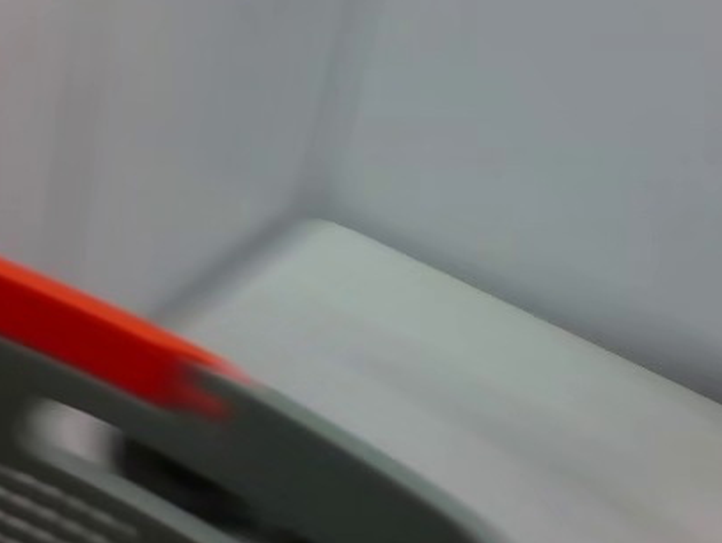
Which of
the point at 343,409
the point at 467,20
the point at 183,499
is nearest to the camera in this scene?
the point at 183,499

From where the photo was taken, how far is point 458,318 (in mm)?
826

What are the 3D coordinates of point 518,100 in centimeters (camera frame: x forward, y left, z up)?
(81.7, -12.0, 13.0)

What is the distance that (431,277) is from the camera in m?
0.869

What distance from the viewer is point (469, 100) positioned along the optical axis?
32.67 inches

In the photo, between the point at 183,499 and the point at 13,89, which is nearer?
the point at 183,499

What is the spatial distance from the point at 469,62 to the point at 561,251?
16.6 centimetres

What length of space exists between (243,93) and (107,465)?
0.359m

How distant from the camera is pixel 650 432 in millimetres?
770

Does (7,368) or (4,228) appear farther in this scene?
(4,228)

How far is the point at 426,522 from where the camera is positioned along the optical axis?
32.1cm

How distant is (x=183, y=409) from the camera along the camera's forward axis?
0.352 m

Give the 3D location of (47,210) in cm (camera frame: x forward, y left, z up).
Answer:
(54.4, 15.8, 3.1)

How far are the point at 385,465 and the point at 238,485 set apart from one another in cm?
5.2

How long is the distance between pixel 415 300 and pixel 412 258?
7.0 centimetres

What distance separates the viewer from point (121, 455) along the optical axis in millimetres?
399

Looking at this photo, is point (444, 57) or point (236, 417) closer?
point (236, 417)

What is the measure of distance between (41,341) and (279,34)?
416 mm

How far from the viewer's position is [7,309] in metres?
0.359

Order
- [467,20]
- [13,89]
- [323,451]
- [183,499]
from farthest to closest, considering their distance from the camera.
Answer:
1. [467,20]
2. [13,89]
3. [183,499]
4. [323,451]

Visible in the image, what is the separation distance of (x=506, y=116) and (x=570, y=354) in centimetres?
18.8

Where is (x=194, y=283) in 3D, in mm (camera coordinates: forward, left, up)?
(766, 118, -8)

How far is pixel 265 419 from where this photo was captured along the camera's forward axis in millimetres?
340
